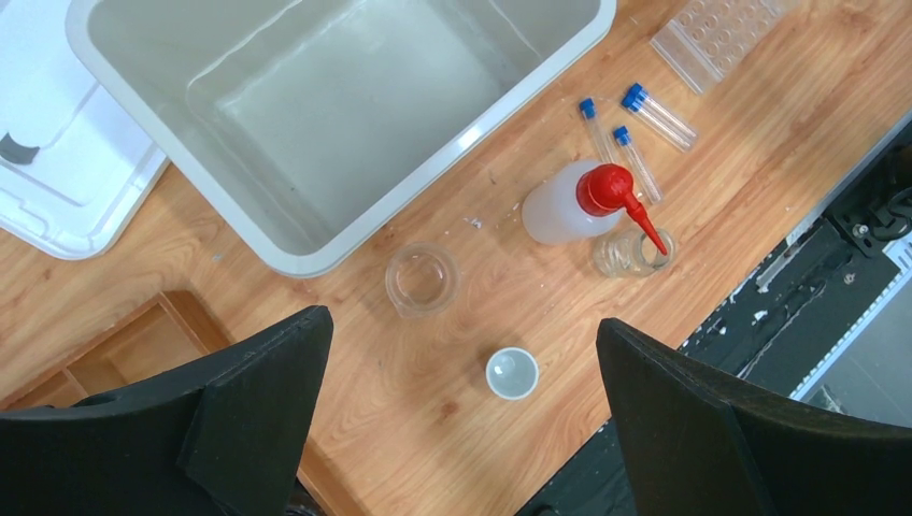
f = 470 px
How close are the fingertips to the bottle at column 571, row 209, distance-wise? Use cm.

21.0

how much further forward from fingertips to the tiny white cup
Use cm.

10.9

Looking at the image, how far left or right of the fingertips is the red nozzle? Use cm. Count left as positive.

-9.1

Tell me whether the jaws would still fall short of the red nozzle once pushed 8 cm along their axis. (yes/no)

yes

